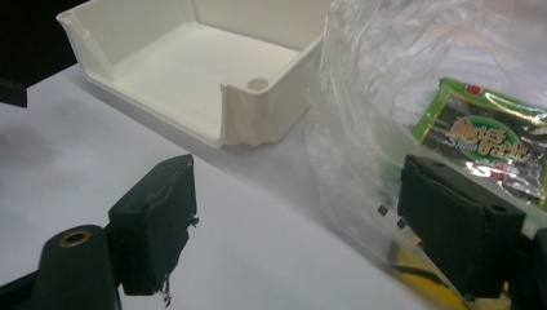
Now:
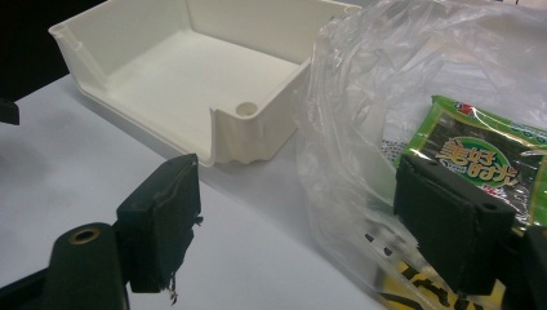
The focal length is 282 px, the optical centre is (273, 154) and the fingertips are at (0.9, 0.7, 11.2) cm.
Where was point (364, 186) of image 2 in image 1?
[378, 154]
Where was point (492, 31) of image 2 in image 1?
[499, 13]
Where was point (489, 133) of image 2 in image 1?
[498, 113]
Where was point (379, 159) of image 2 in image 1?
[394, 127]
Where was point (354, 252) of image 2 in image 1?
[366, 227]
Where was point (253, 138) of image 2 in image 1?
[263, 116]
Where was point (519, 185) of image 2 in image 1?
[530, 161]
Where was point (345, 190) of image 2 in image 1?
[358, 162]
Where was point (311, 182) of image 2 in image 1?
[321, 162]
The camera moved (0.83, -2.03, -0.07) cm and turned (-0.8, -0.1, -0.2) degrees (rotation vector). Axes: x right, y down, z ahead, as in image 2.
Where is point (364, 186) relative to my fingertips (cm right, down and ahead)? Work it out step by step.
Same point in image 1: (378, 154)
Lens distortion: small
With the camera's turn undone = (378, 154) rotated by (0.8, 0.1, 0.2) degrees = (379, 150)
Parallax in y = 150 − 186 = -36 px
Pixels from centre = 150 − 154 = -4 px
Depth = (focal length × move down − pixels from centre × move ahead) / parallax = (282 × (-2.03) − (-4) × (-0.07)) / (-36) = (-572.46 − 0.28) / (-36) = -572.74 / (-36) = 15.9 cm
Right of the camera = (x − centre x) × depth / focal length = (364 − 273) × 15.9 / 282 = 5.1 cm
Down from the camera = (y − centre y) × depth / focal length = (186 − 154) × 15.9 / 282 = 1.8 cm
From the fingertips = (right, down, depth) − fingertips = (5.1, 1.8, 15.9) − (0.9, 0.7, 11.2) = (4.2, 1.1, 4.7) cm
Between the fingers? no
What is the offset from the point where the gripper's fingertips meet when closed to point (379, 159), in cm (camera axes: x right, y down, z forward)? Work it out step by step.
Same point in image 1: (394, 127)
Lens distortion: small
With the camera's turn undone = (394, 127) rotated by (0.8, 0.1, 0.2) degrees = (395, 123)
Parallax in y = 123 − 159 = -36 px
Pixels from centre = 123 − 154 = -31 px
Depth = (focal length × move down − pixels from centre × move ahead) / parallax = (282 × (-2.03) − (-31) × (-0.07)) / (-36) = (-572.46 − 2.17) / (-36) = -574.63 / (-36) = 16.0 cm
Right of the camera = (x − centre x) × depth / focal length = (379 − 273) × 16.0 / 282 = 6.0 cm
Down from the camera = (y − centre y) × depth / focal length = (159 − 154) × 16.0 / 282 = 0.3 cm
From the fingertips = (right, down, depth) − fingertips = (6.0, 0.3, 16.0) − (0.9, 0.7, 11.2) = (5.1, -0.4, 4.8) cm
Between the fingers? no
